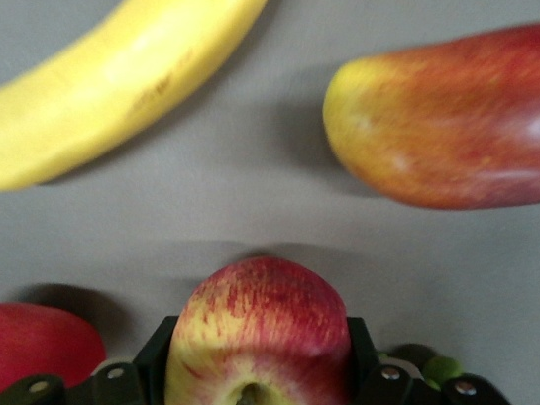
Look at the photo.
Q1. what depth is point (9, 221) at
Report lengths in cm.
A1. I'd say 18.7 centimetres.

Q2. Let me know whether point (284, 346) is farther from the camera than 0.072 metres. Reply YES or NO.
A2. YES

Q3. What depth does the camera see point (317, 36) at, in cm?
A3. Approximately 16.5 centimetres.

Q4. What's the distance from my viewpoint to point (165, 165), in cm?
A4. It's roughly 17.9 centimetres from the lens.

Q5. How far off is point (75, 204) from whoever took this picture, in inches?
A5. Approximately 7.3 inches.

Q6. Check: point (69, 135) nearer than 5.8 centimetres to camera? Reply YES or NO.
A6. NO

